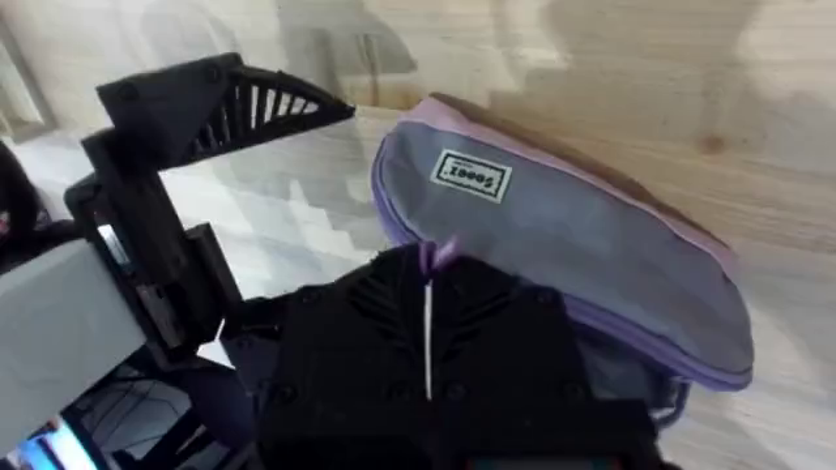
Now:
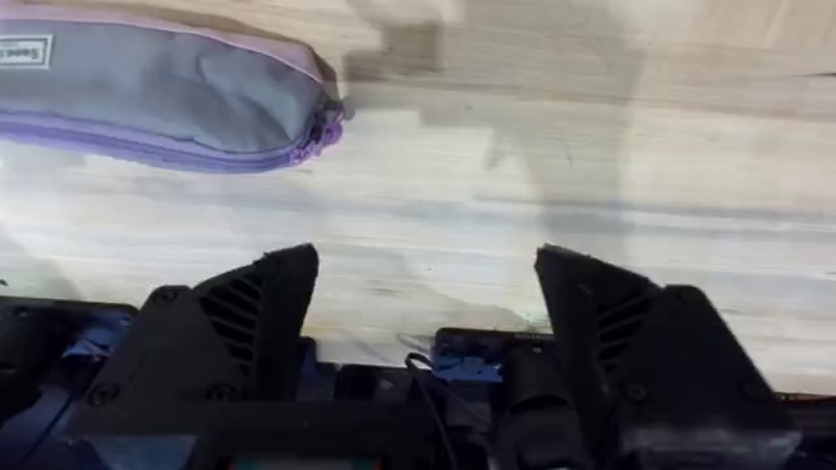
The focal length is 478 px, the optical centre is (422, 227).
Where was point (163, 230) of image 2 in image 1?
hidden
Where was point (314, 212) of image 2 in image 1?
hidden
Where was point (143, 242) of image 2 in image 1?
hidden
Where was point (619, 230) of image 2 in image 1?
out of view
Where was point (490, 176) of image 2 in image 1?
out of view
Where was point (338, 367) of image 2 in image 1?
out of view
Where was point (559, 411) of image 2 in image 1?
out of view
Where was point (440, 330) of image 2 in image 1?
out of view
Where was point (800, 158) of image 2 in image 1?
out of view
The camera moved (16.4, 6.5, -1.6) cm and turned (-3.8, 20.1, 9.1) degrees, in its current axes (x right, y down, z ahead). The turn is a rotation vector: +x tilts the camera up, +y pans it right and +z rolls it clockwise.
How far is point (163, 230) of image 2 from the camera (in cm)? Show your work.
Same point in image 1: hidden, so can't triangulate
Depth ~ 40.6 cm
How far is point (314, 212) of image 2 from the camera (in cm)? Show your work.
Same point in image 1: hidden, so can't triangulate
Depth ~ 39.3 cm
